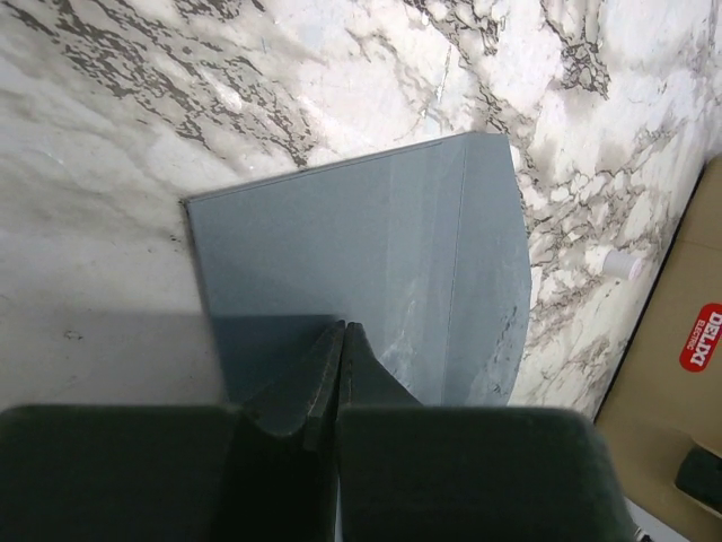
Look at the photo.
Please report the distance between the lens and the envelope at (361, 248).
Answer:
It's 147 mm away.
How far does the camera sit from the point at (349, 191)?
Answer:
That's 135 mm.
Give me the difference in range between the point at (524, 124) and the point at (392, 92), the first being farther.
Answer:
Estimated 60 mm.
